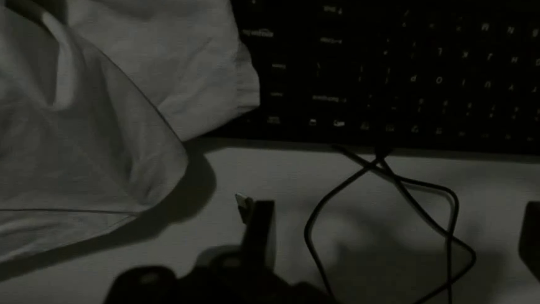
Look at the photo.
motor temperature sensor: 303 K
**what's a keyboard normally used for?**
typing on a computer

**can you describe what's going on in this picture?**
it's a dim view of a pale surface with a black keyboard at the top and a crumpled greyish cloth on the left. a thin black cable loops around below the keyboard, and dark gripper parts show at the bottom edge.

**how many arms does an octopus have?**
eight arms

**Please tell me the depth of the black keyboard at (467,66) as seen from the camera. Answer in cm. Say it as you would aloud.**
Thirty-one centimetres.

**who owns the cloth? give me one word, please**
unknown

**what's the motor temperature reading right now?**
303 K

